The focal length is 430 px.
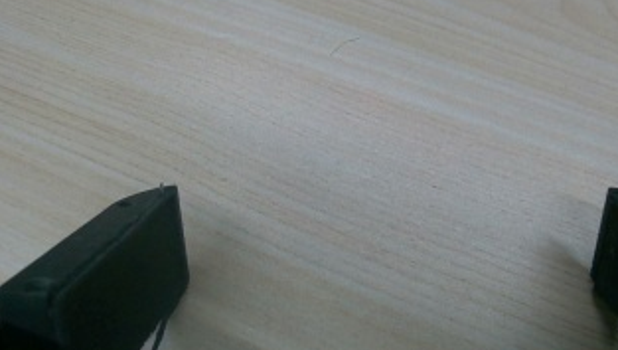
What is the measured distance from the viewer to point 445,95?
11.7 centimetres

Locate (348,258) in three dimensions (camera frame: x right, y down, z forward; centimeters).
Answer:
(0.9, 1.9, 9.9)

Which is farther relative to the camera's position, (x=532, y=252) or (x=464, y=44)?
(x=464, y=44)

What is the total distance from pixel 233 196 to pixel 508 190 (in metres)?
0.069

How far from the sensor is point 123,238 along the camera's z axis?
6.8 cm

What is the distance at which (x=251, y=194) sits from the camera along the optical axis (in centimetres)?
10.9

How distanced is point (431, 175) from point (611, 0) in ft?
0.294

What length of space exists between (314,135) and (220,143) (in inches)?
0.99

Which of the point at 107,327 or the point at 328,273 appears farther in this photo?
the point at 328,273

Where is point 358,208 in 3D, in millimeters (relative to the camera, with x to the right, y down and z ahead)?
(12, 8, 105)

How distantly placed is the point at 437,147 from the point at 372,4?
5.5 centimetres

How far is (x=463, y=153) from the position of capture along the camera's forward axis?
109mm

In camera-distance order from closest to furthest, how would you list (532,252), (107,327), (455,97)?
1. (107,327)
2. (532,252)
3. (455,97)

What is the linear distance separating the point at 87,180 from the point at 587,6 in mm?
156

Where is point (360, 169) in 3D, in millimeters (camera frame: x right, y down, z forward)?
(13, -1, 109)

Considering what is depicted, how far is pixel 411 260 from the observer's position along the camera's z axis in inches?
3.85

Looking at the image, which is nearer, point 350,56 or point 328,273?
point 328,273

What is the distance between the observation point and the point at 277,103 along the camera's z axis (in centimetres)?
12.1

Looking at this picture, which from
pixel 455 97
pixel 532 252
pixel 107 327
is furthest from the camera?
pixel 455 97

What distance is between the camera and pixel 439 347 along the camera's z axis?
0.089 m

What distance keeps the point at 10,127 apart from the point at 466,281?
125mm

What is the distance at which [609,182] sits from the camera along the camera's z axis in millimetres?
102

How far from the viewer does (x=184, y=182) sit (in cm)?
11.2
